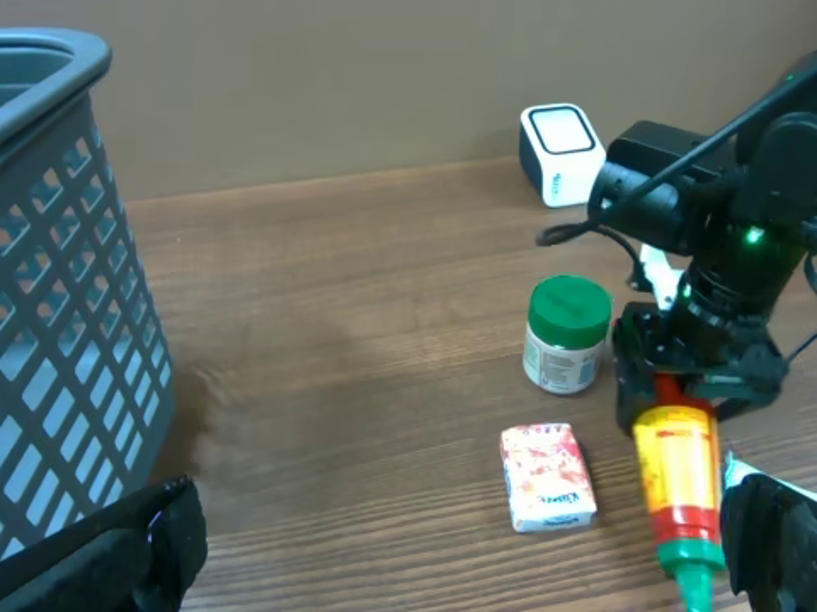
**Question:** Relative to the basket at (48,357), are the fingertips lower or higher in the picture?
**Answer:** lower

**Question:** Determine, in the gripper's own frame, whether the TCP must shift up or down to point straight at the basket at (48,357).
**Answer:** down

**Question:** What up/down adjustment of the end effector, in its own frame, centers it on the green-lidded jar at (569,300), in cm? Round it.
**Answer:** 12 cm down

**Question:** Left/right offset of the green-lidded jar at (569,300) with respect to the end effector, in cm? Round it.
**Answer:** 8 cm right

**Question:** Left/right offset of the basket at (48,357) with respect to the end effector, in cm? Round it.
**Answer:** 21 cm left

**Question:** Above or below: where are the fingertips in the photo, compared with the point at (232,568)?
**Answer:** above

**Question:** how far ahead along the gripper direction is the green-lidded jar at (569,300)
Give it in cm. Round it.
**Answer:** 33 cm

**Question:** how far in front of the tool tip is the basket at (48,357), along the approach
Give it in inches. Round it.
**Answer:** 7 in

